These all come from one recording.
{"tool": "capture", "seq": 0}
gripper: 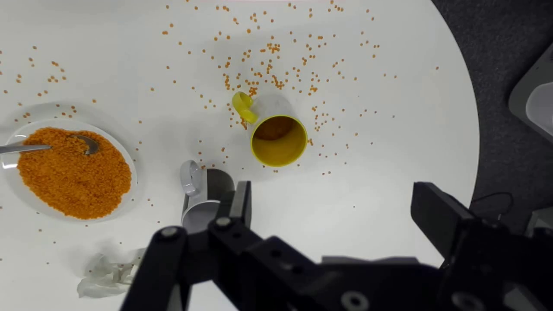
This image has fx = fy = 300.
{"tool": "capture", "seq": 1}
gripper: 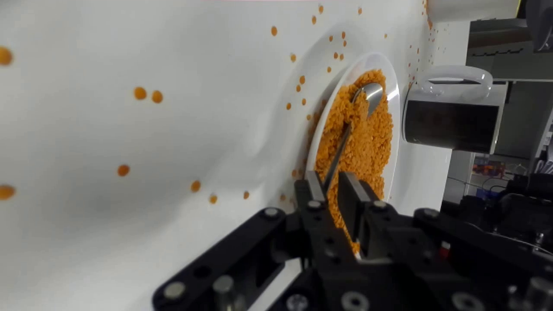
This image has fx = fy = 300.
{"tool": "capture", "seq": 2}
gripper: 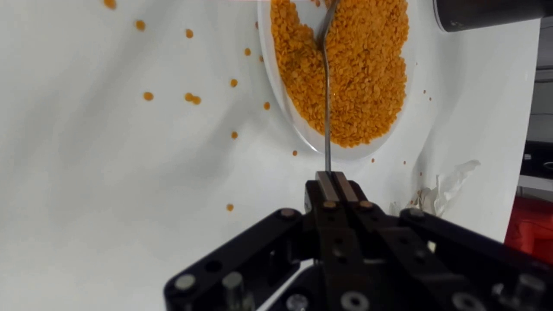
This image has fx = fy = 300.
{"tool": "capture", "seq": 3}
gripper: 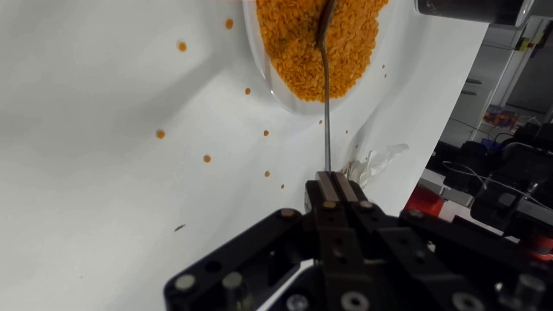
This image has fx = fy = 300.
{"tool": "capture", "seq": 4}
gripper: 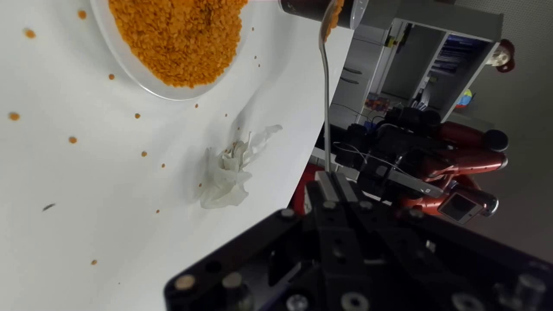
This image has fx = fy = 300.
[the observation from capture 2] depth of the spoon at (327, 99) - 20.0 centimeters
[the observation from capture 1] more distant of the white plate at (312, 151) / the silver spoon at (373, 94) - the silver spoon
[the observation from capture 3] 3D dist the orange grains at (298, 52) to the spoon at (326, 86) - 3.5 centimeters
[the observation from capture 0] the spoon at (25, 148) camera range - 43.4 centimeters
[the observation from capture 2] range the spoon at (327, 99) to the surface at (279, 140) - 4.3 centimeters
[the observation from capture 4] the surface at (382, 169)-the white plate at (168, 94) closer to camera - the white plate at (168, 94)
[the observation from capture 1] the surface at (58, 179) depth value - 8.7 centimeters
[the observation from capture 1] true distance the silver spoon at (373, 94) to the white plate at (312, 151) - 9.8 centimeters
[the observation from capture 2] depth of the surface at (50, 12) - 11.1 centimeters
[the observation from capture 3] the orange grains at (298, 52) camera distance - 19.1 centimeters
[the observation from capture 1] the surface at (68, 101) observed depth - 8.5 centimeters
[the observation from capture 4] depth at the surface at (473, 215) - 192.7 centimeters
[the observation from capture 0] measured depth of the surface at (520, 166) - 175.0 centimeters
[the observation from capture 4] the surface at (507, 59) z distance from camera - 218.7 centimeters
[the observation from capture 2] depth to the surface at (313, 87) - 19.8 centimeters
